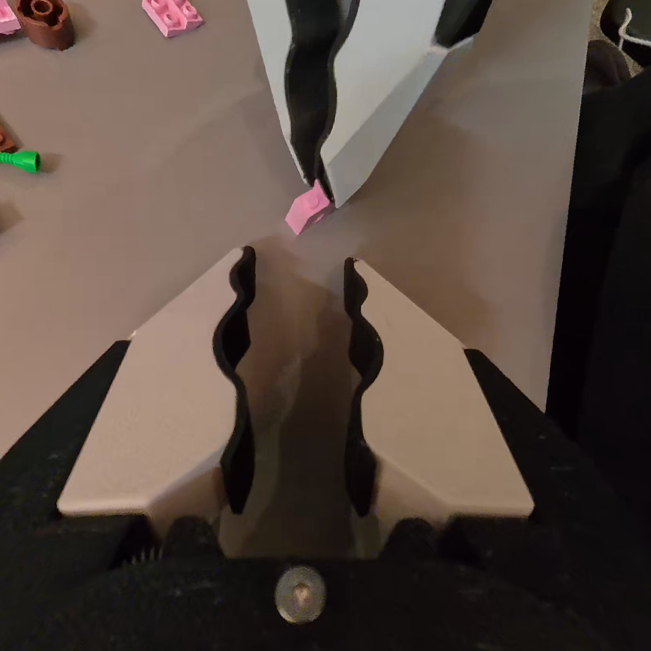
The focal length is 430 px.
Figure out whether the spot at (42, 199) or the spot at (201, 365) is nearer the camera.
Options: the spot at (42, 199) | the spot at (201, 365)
the spot at (201, 365)
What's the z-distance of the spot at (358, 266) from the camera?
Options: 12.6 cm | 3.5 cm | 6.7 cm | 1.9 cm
12.6 cm
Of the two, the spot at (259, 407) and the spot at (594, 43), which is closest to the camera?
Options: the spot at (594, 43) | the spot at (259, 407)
the spot at (259, 407)
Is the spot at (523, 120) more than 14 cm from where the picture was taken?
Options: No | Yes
Yes
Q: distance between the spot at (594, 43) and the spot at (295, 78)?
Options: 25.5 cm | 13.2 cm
25.5 cm
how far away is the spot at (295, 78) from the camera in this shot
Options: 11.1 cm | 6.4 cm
11.1 cm
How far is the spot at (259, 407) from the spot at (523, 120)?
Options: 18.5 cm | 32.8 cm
18.5 cm
